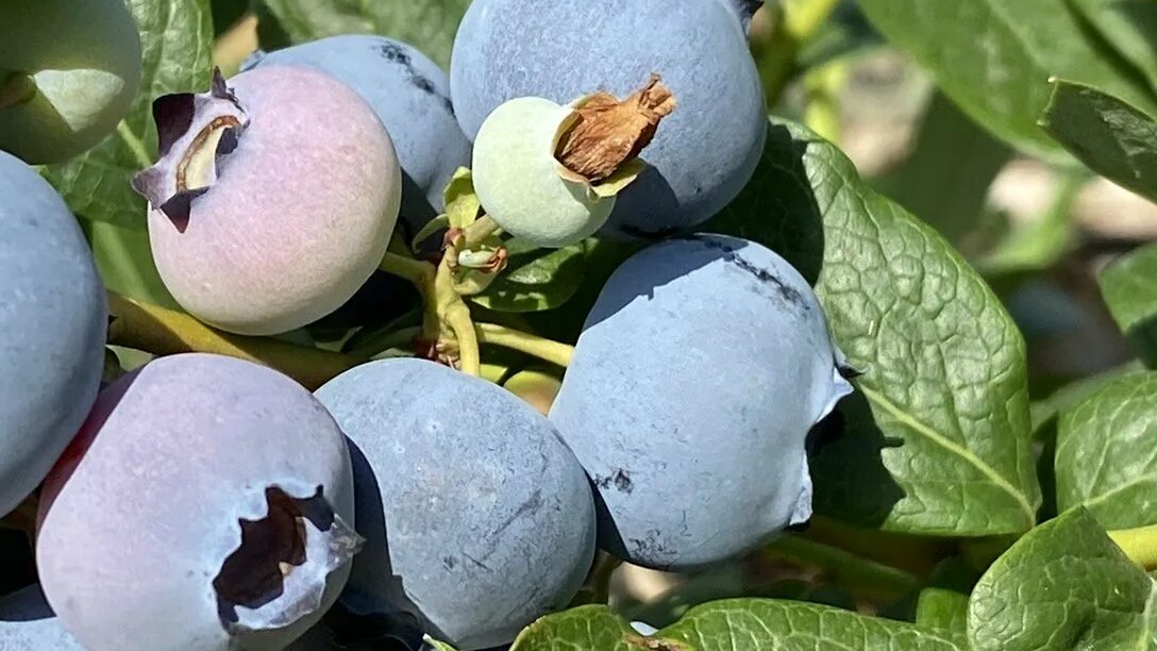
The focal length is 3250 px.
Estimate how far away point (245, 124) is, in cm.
15.5
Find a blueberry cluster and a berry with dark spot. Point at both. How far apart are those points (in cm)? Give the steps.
Blueberry cluster: pixel (208, 452), depth ≈ 14.6 cm
Berry with dark spot: pixel (698, 397), depth ≈ 15.7 cm
Offset across the image ≈ 2.3 cm
Depth offset = 15.7 - 14.6 = 1.1 cm
Total distance = √(offset across the image² + depth offset²) = √(2.3² + 1.1²) = 2.5 cm
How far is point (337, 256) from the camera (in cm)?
15.4
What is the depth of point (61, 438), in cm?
14.7
